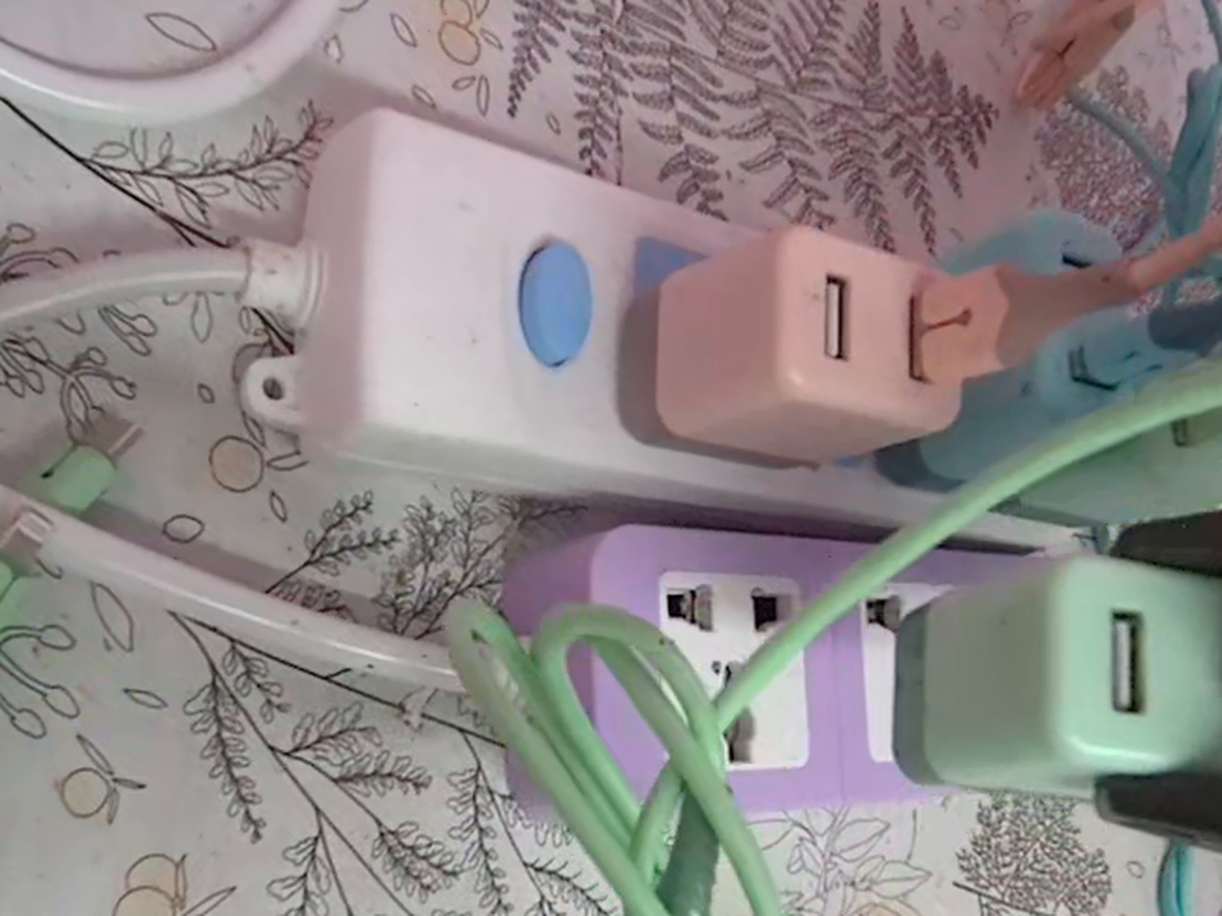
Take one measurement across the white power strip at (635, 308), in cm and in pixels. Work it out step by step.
True size ≈ 5.5 cm
Edge pixels: (573, 495), (670, 203)
Apparent size = sqrt((670 - 573)^2 + (495 - 203)^2) = 308 px
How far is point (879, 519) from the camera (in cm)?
26.2
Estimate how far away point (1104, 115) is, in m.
0.38
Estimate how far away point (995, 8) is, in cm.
35.5
